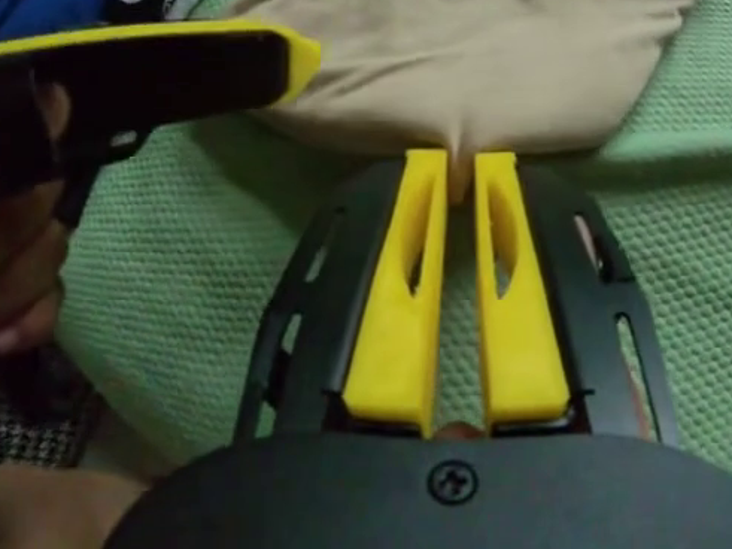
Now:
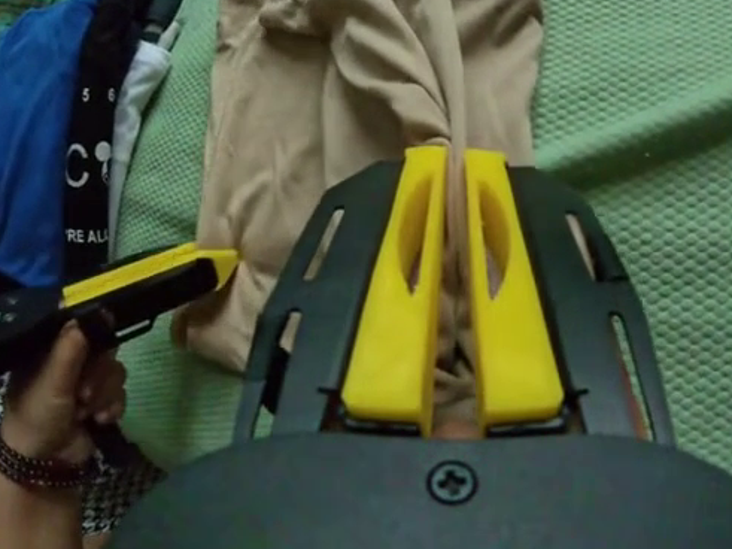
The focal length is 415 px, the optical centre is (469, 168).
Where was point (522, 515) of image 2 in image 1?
on the gripper
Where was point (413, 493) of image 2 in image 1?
on the gripper
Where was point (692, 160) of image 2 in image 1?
out of view
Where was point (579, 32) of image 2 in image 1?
out of view
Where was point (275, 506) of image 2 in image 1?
on the gripper
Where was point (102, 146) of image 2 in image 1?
out of view
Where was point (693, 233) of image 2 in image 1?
out of view
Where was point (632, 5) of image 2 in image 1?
out of view
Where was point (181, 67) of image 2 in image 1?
out of view
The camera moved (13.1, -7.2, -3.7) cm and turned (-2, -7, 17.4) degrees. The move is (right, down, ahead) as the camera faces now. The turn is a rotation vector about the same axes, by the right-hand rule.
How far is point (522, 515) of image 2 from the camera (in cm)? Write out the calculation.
In image 1: it moves with the camera, so can't triangulate
Depth ≈ 4.2 cm
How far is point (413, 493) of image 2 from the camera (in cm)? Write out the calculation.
In image 1: it moves with the camera, so can't triangulate
Depth ≈ 4.5 cm
